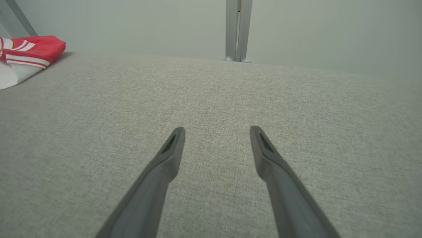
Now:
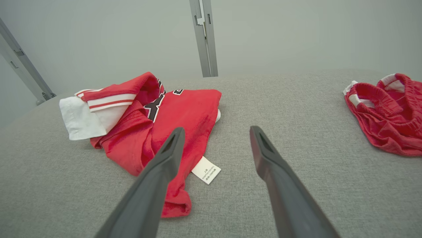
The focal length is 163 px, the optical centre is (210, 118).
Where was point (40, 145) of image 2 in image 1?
out of view
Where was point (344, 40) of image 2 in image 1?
out of view
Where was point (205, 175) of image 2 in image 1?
out of view
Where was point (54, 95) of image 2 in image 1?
hidden
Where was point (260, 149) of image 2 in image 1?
on the gripper
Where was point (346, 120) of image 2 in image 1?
out of view
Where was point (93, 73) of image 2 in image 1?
[89, 30]
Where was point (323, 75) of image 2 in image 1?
out of view
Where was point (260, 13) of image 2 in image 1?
out of view
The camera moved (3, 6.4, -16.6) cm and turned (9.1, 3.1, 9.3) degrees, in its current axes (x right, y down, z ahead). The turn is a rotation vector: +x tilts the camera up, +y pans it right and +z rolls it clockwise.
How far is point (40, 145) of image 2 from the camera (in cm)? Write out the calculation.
Match in image 1: out of view, so can't triangulate
Depth by eye: about 30.0 cm
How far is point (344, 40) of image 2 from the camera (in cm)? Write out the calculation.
Match in image 1: out of view, so can't triangulate
Depth by eye: about 61.0 cm
